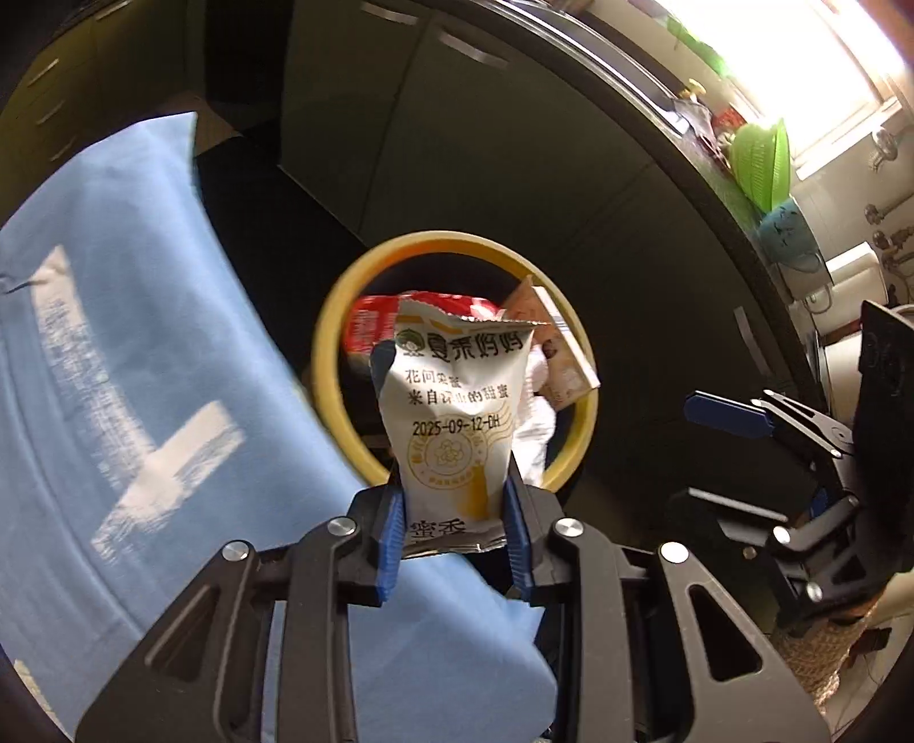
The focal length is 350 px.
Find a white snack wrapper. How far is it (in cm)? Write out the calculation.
Location: (449, 395)
Edges: (384, 424), (511, 443)
Apparent size = sqrt((511 - 384)^2 + (443 - 424)^2) = 128 px
Real size ≈ 3.7 cm
Distance from the camera = focal length * real size / apparent size = 350 * 3.7 / 128 = 10.1 cm
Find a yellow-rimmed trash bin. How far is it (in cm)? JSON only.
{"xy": [395, 251], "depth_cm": 26.3}
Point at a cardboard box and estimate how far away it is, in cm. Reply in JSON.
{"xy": [572, 378], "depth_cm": 27.4}
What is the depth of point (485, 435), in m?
0.098
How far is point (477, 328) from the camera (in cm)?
10.5
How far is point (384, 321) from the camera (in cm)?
23.7
